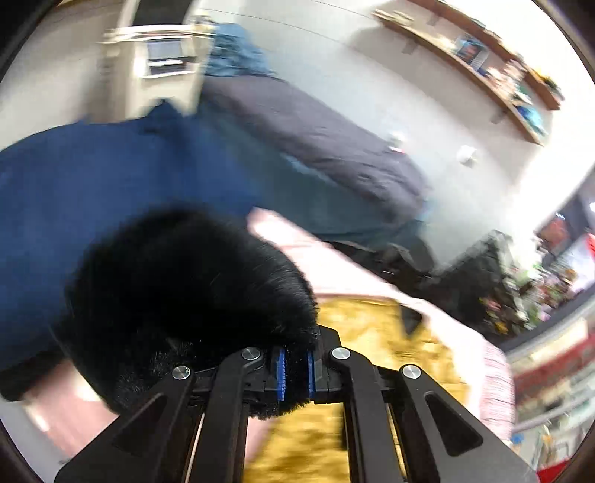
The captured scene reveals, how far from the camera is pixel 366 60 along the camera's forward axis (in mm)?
1093

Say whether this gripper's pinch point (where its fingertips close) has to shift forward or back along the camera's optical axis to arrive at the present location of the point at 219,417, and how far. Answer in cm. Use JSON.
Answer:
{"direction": "back", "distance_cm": 8.1}

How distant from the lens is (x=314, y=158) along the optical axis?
940 mm

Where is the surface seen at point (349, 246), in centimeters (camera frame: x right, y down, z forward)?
(26.7, -2.2, 117.7)

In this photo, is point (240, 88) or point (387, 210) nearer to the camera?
point (387, 210)

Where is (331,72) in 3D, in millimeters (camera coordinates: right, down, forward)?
(242, -1274, 1269)

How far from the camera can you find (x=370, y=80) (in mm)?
1166

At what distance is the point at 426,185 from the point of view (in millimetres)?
1249

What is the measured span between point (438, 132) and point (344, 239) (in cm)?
94.7

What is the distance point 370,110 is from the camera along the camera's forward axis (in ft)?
4.216

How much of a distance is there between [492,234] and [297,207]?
1.225 m

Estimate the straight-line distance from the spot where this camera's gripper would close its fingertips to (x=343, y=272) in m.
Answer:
0.493

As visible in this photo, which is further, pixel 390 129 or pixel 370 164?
pixel 390 129

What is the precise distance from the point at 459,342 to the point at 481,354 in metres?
0.147

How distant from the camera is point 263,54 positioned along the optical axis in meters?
1.424

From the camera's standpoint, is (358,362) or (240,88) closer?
(358,362)

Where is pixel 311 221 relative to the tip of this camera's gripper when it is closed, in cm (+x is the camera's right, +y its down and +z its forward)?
(6.9, -17.7, 100.6)

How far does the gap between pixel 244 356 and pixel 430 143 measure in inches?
61.64

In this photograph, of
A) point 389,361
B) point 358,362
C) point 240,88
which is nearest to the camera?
point 358,362

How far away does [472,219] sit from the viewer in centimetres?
121.1

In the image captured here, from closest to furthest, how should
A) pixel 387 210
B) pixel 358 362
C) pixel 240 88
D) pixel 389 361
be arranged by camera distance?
pixel 358 362
pixel 389 361
pixel 387 210
pixel 240 88

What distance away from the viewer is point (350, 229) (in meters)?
1.053

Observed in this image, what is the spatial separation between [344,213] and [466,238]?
39.94 inches

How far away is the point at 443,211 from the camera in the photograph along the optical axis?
1327 millimetres

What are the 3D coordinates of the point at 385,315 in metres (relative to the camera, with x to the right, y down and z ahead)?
(0.222, 0.165, 0.539)

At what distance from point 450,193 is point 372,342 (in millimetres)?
1272

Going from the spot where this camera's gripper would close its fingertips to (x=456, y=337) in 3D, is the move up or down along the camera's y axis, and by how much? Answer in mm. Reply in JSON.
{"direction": "down", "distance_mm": 267}
